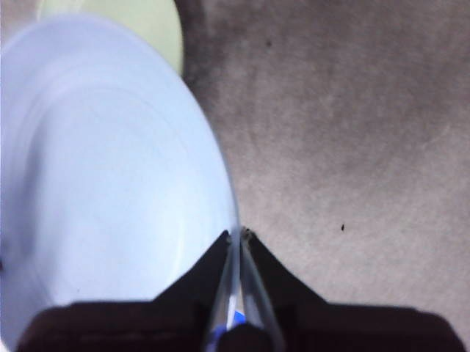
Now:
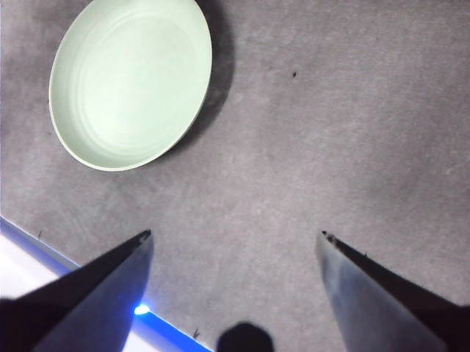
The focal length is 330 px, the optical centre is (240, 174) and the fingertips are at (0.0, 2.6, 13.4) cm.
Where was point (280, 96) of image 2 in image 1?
[256, 69]
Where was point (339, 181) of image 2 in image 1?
[317, 157]
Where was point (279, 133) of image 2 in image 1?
[259, 109]
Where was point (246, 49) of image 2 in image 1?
[218, 16]
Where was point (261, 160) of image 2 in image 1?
[243, 137]
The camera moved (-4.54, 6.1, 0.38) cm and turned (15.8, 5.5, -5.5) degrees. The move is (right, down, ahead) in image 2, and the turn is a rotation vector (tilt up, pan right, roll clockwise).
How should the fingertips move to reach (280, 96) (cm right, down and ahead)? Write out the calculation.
Same point in image 1: (256, 69)
Lens distortion: small
Corrected for the turn = (256, 69) rotated by (-15.8, -5.5, 5.5) degrees = (229, 164)
Disparity in y = 164 - 96 = 68 px
Pixels from centre = 164 - 174 = -10 px
Depth = (focal length * move down - pixels from centre * move ahead) / disparity = (330 * 6.1 - (-10) * 0.38) / 68 = (2013 - (-3.8)) / 68 = 2016.8 / 68 = 29.7 cm
Right of the camera = (x - centre x) * depth / focal length = (280 - 240) * 29.7 / 330 = 3.6 cm
Down from the camera = (y - centre y) * depth / focal length = (96 - 174) * 29.7 / 330 = -7.0 cm
Offset = (right, down, depth) - fingertips = (3.6, -7.0, 29.7) - (0.0, 2.6, 13.4) = (3.6, -9.6, 16.3) cm
Between the fingers? no
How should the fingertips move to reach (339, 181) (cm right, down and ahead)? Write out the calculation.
Same point in image 1: (317, 157)
Lens distortion: small
Corrected for the turn = (317, 157) rotated by (-15.8, -5.5, 5.5) degrees = (283, 255)
Disparity in y = 255 - 181 = 74 px
Pixels from centre = 255 - 174 = 81 px
Depth = (focal length * move down - pixels from centre * move ahead) / disparity = (330 * 6.1 - 81 * 0.38) / 74 = (2013 - 30.78) / 74 = 1982.22 / 74 = 26.8 cm
Right of the camera = (x - centre x) * depth / focal length = (339 - 240) * 26.8 / 330 = 8.0 cm
Down from the camera = (y - centre y) * depth / focal length = (181 - 174) * 26.8 / 330 = 0.6 cm
Offset = (right, down, depth) - fingertips = (8.0, 0.6, 26.8) - (0.0, 2.6, 13.4) = (8.0, -2.0, 13.4) cm
Between the fingers? no
